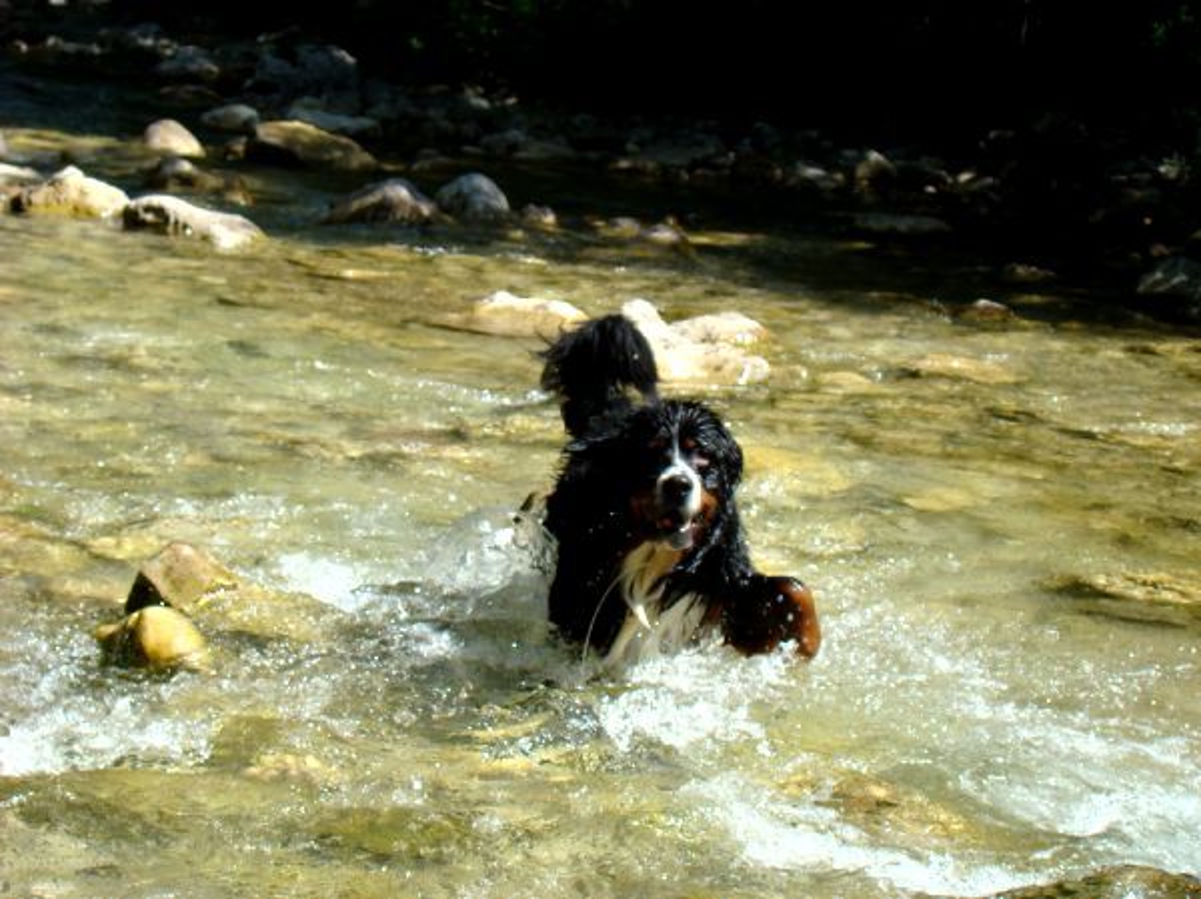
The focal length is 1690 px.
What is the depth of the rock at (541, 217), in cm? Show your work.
Opposite edges: (519, 214), (558, 221)
True size ≈ 31.0 cm
Size in pixels = √((558 - 519)² + (221 - 214)²) = 40 px
Distance = focal length × true size / size in pixels = 1690 × 31.0 / 40 = 1309.8 cm
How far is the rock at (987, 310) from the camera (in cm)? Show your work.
Opposite edges: (958, 313), (1015, 317)
True size ≈ 35.9 cm
Size in pixels = √((1015 - 958)² + (317 - 313)²) = 57 px
Distance = focal length × true size / size in pixels = 1690 × 35.9 / 57 = 1064.4 cm
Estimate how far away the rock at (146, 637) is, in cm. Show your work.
Opposite edges: (97, 640), (204, 636)
True size ≈ 27.7 cm
Size in pixels = √((204 - 97)² + (640 - 636)²) = 107 px
Distance = focal length × true size / size in pixels = 1690 × 27.7 / 107 = 437.5 cm
